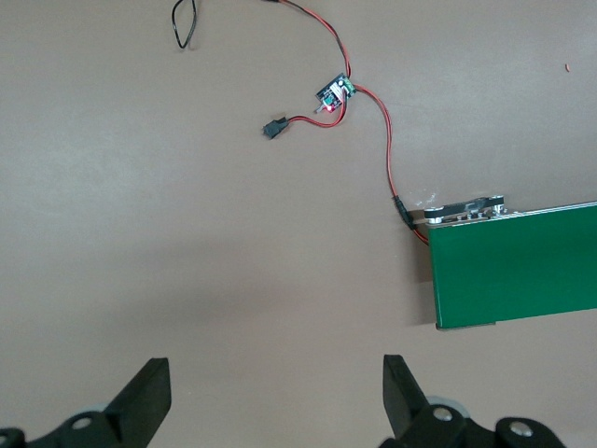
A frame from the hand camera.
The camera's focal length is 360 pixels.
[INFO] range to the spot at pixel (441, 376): 23.9in
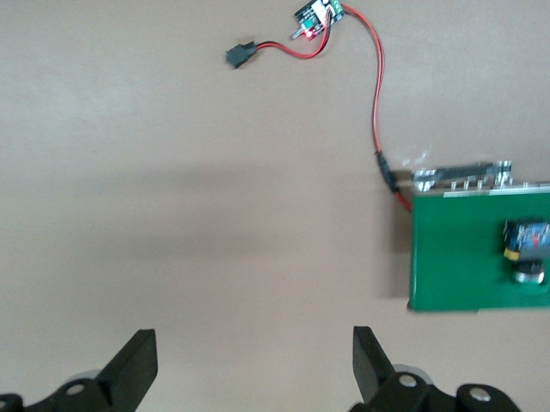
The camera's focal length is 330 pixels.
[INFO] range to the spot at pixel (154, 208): 18.8in
